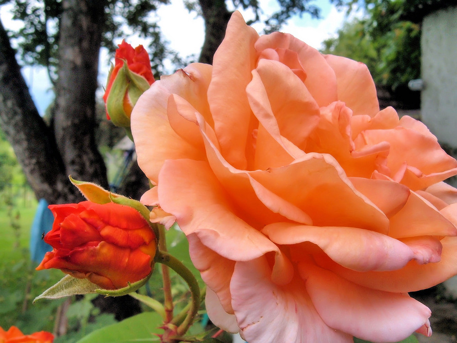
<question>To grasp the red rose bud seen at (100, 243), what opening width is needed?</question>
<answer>~0.028 meters.</answer>
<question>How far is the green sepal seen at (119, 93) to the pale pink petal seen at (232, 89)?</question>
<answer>~0.069 meters.</answer>
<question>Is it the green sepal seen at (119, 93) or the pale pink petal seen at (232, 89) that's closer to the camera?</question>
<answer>The pale pink petal.</answer>
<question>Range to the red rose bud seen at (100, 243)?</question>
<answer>~0.106 meters.</answer>
